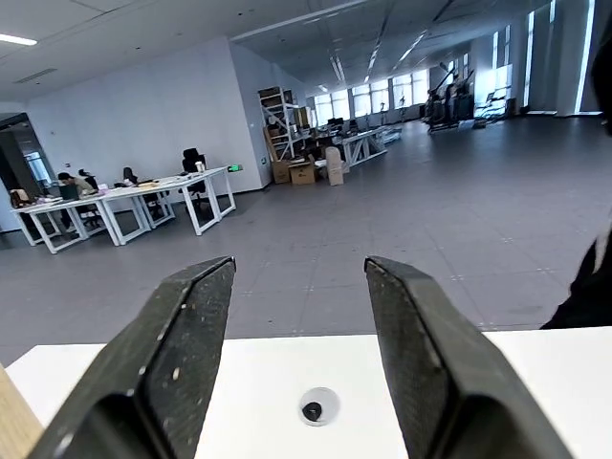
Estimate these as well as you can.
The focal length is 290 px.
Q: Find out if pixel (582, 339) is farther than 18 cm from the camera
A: yes
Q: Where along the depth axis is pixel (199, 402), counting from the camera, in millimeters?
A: 72 mm
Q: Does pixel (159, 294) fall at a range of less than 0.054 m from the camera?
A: no
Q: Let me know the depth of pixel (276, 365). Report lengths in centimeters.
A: 47.7 cm
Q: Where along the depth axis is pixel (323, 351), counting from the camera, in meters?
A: 0.488 m
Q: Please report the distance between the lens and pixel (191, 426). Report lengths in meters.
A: 0.068 m
